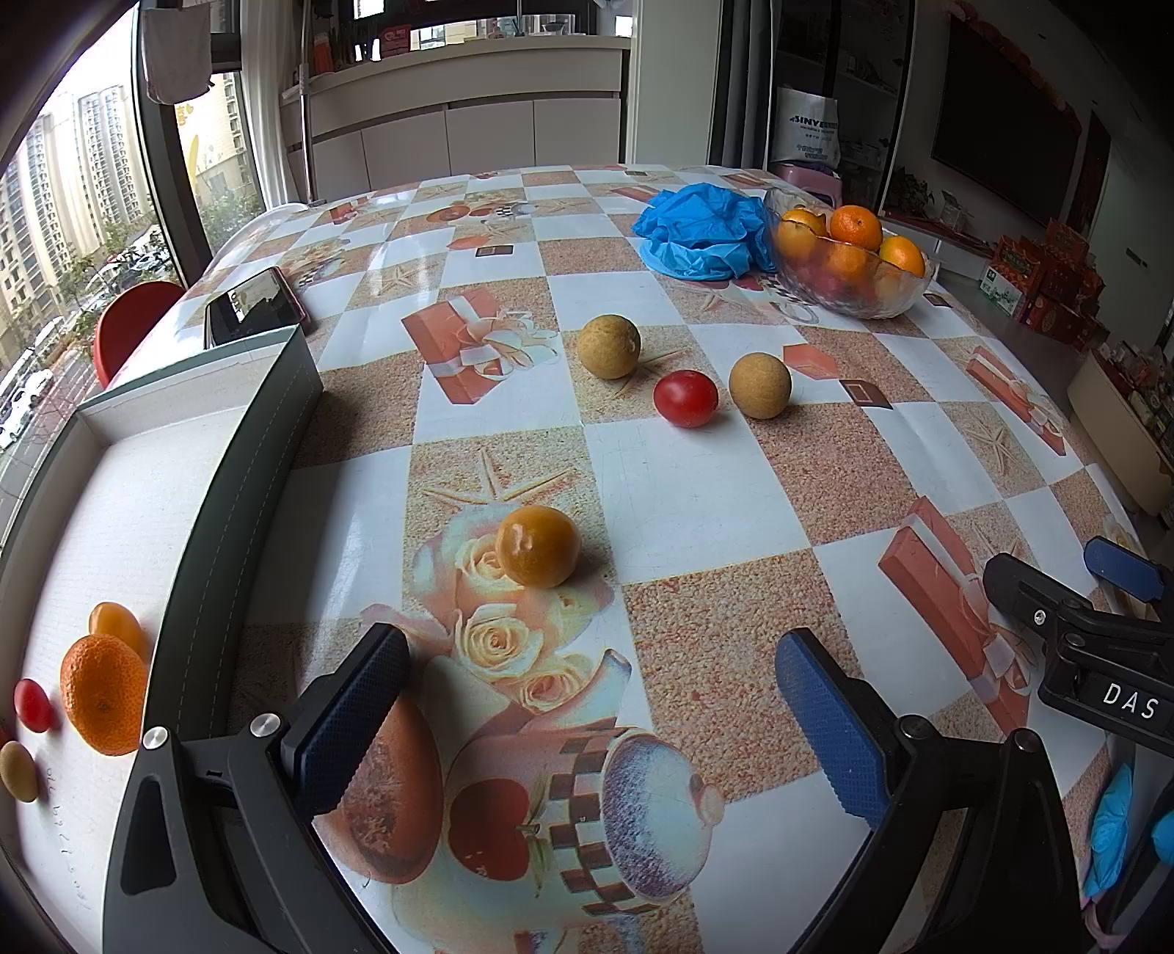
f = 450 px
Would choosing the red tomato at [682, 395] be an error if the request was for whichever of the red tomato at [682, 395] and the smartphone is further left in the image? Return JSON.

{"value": "yes"}

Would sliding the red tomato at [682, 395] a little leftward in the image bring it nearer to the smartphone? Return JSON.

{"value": "yes"}

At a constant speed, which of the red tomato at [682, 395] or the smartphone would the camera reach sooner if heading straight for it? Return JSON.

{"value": "the red tomato"}

